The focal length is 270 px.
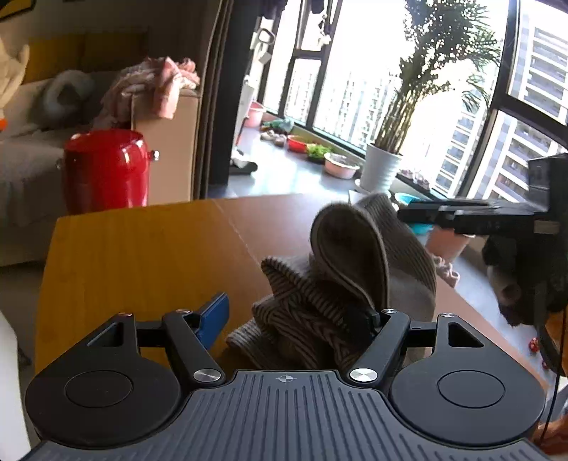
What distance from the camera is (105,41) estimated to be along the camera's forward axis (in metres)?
0.914

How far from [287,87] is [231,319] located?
3.693 metres

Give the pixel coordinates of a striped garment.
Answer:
(319, 301)

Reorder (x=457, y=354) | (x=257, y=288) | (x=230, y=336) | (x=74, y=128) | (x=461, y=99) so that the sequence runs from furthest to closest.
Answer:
1. (x=461, y=99)
2. (x=74, y=128)
3. (x=257, y=288)
4. (x=230, y=336)
5. (x=457, y=354)

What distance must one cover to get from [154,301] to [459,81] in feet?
7.327

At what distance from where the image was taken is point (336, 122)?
2755 millimetres

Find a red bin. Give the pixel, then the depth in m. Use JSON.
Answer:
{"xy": [106, 170], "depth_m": 0.507}

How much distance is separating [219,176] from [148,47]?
961mm

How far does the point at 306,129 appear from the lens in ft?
9.911

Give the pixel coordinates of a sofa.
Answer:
(25, 170)

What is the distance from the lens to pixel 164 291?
0.252 m

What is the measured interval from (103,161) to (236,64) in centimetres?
103.1

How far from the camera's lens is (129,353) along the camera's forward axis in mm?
63

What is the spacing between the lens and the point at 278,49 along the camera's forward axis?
10.601ft

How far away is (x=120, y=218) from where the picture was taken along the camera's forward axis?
332 mm

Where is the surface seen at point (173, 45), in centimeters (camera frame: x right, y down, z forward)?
(-59.2, -100.4, 105.0)

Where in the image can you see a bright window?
(355, 88)

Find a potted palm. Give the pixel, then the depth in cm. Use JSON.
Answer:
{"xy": [383, 166], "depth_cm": 184.7}

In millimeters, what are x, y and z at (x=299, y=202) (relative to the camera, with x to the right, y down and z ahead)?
(26, -59, 491)

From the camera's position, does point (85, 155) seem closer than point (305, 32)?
Yes

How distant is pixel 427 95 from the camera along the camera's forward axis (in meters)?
1.576

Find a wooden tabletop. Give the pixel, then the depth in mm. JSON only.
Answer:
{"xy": [141, 248], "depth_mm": 296}

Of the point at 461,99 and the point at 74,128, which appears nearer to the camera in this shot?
the point at 74,128
